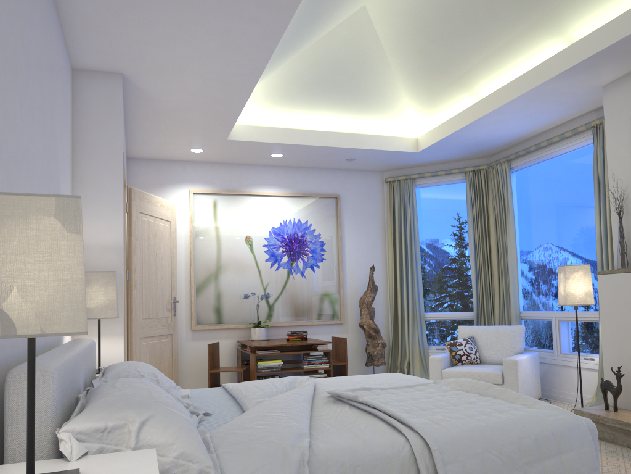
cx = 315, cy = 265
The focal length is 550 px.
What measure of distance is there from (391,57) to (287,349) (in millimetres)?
2852

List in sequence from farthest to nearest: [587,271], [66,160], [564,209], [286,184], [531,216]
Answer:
[286,184] > [531,216] > [564,209] > [587,271] > [66,160]

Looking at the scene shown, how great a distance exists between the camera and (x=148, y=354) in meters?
4.87

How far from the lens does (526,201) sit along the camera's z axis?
553cm

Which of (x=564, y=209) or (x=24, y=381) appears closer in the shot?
(x=24, y=381)

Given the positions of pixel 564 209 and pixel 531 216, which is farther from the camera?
pixel 531 216

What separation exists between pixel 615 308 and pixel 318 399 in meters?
2.50

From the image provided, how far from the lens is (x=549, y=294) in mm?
5229

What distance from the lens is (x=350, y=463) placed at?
1.69 meters

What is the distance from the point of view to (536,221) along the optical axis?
539 centimetres

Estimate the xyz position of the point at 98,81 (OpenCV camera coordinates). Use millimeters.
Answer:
(-1399, -1191, 3525)

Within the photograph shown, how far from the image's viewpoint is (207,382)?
5651 mm

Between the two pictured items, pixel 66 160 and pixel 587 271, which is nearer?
pixel 66 160

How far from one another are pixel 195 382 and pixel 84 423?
4333mm

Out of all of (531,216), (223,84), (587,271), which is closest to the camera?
(223,84)

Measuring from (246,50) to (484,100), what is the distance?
225 cm

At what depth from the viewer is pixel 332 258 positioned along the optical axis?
6.18 meters

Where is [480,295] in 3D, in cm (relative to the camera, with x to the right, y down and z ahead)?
(178, 32, 588)

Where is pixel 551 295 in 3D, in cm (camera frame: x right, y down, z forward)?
(225, 28, 521)

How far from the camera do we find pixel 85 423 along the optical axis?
1.40 metres

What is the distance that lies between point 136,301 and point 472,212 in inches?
143

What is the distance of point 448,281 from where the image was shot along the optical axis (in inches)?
242

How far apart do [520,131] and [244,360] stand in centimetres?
351
